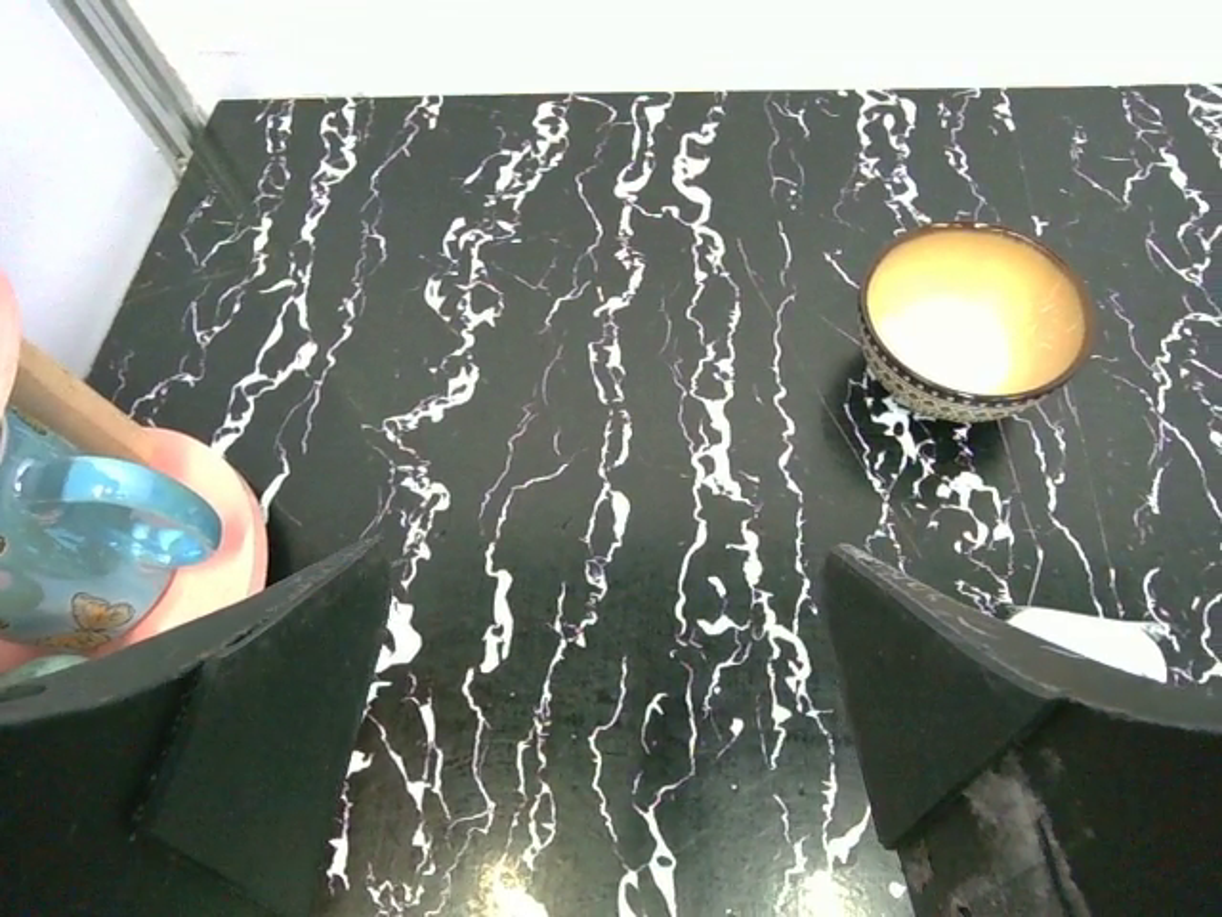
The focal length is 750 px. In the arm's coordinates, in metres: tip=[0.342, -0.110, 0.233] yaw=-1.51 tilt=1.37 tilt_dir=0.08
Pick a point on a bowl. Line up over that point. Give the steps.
Bowl: pixel (974, 314)
Spot straight below the gripper: (642, 737)
Offset right in the picture ≈ 0.183 m
Offset up in the picture ≈ 0.213 m
Picture right, in the arm's axes = (cos(yaw), sin(yaw)) = (cos(-1.51), sin(-1.51)) = (0.061, -0.998)
Picture up, in the arm's axes = (-sin(yaw), cos(yaw)) = (0.998, 0.061)
Move = offset right × picture right + offset up × picture up = 0.183 × (0.061, -0.998) + 0.213 × (0.998, 0.061) = (0.224, -0.170) m
New position = tip + move = (0.342, -0.110) + (0.224, -0.170) = (0.566, -0.280) m
Length of the move = √(0.224² + (-0.170)²) = 0.281 m
Already lined up (within 0.02 m)? 0.281 ≥ 0.02, so no
